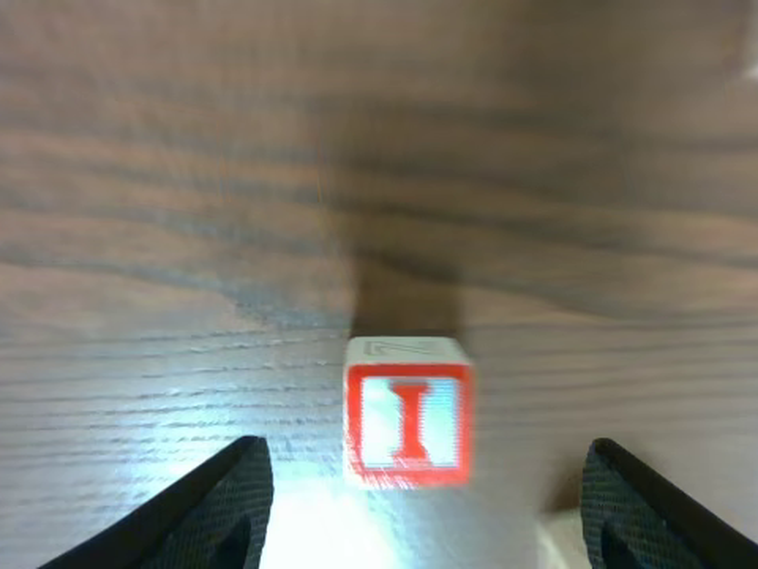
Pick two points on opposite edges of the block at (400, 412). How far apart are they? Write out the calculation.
True size ≈ 3.0 cm
Edges: (345, 412), (471, 412)
Size in the image = 471 - 345 = 126 px
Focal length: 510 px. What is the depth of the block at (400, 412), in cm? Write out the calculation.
Distance from the camera = focal length × true size / size in the image = 510 × 3.0 / 126 = 12.1 cm
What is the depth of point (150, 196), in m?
0.139
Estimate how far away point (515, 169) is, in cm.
15.0
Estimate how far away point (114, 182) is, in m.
0.138
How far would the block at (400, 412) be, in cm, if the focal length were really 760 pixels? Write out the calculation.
Distance from the camera = focal length × true size / size in the image = 760 × 3.0 / 126 = 18.1 cm
